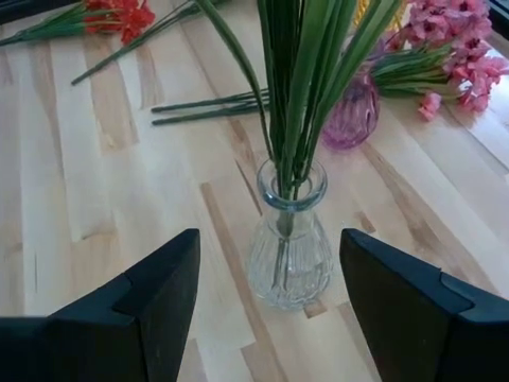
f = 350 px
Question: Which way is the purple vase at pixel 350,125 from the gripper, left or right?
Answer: right

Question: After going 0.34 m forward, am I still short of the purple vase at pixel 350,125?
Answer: Nope

